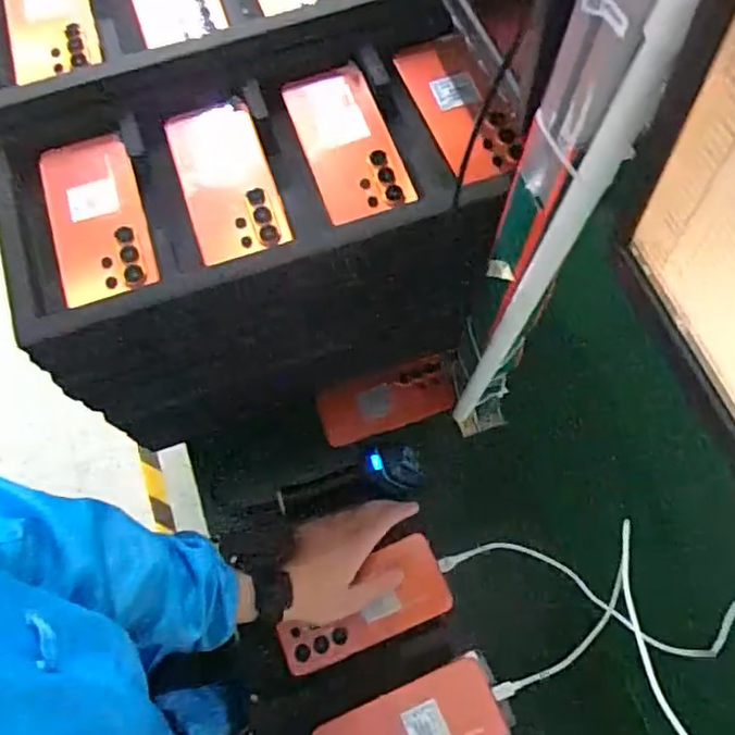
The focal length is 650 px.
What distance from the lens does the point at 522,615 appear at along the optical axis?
0.639 m

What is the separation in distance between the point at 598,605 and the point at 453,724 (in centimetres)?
17.9

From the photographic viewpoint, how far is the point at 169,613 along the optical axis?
509 mm

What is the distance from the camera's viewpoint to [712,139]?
286 mm

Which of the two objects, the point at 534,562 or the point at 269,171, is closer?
the point at 269,171

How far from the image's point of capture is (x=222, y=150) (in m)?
0.607

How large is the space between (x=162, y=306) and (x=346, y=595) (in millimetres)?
317

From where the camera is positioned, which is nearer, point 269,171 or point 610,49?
point 610,49

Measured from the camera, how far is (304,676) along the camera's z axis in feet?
2.070

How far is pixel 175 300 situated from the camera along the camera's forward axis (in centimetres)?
54.2

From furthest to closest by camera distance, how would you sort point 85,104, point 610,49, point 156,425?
point 156,425, point 85,104, point 610,49

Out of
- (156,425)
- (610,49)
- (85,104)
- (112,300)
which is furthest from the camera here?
(156,425)

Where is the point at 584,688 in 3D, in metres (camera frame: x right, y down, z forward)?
(0.204, 0.302, 0.612)

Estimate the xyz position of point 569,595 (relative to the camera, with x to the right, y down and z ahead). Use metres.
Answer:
(0.199, 0.225, 0.642)

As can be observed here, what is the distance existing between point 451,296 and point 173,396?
29.9 cm

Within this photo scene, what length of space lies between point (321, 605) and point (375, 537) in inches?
3.19

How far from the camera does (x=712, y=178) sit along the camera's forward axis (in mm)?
299

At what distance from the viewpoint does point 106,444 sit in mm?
1563

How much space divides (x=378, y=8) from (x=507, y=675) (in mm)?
650

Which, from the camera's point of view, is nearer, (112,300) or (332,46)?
(112,300)

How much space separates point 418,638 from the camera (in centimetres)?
64.0

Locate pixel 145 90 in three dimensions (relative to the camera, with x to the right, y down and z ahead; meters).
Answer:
(-0.207, -0.257, 0.606)

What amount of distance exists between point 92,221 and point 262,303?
162mm
